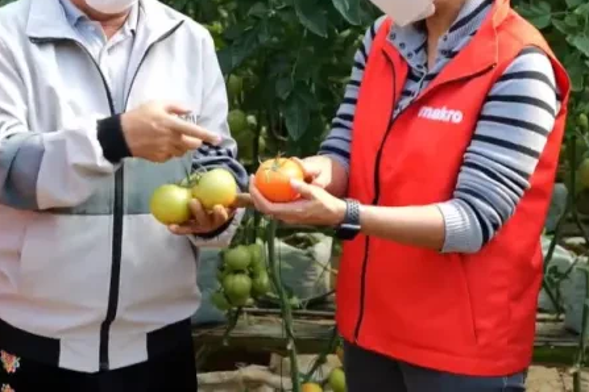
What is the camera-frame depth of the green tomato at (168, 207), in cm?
207.8
